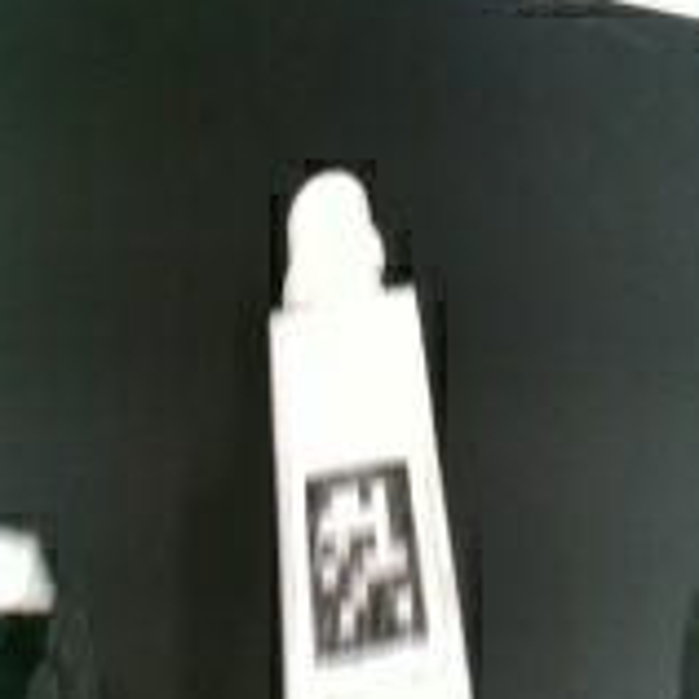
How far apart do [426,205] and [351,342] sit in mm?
61

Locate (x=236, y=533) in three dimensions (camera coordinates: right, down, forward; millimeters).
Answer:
(-26, 23, 160)

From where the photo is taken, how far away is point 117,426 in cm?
16.9

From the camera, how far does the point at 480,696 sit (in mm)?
147

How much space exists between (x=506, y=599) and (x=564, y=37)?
111 millimetres

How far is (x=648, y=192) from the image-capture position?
0.20 meters

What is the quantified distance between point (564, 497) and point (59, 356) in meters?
0.12

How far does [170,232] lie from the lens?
19.0 cm

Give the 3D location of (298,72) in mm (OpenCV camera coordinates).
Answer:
(-16, -48, 211)

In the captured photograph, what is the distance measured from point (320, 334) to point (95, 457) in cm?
6.2

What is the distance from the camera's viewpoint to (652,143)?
0.662 ft

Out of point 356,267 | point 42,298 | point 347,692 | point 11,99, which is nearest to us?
point 347,692

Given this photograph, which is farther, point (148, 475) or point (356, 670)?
point (148, 475)

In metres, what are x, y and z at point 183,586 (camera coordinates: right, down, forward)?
(-0.036, 0.029, 0.155)

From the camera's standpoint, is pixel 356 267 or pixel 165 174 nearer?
pixel 356 267

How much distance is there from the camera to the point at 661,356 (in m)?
0.18

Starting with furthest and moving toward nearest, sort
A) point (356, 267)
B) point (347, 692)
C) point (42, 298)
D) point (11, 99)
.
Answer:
point (11, 99) → point (42, 298) → point (356, 267) → point (347, 692)

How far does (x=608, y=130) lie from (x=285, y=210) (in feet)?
0.31

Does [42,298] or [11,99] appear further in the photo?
[11,99]

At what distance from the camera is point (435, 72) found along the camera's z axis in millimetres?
212

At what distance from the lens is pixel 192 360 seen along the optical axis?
0.17 metres

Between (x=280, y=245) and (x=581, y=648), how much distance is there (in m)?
0.09

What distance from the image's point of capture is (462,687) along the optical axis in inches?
4.59
